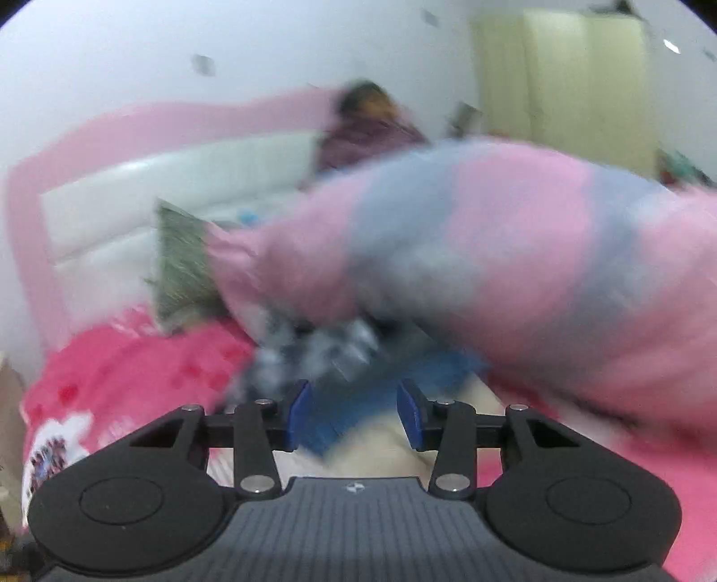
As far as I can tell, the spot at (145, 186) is 76 cm from the camera.
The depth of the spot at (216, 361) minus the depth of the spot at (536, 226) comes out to 21 cm.
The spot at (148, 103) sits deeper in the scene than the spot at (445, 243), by 35 cm.
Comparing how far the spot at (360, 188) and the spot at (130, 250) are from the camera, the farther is the spot at (130, 250).
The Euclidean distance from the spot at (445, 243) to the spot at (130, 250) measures 82 cm.
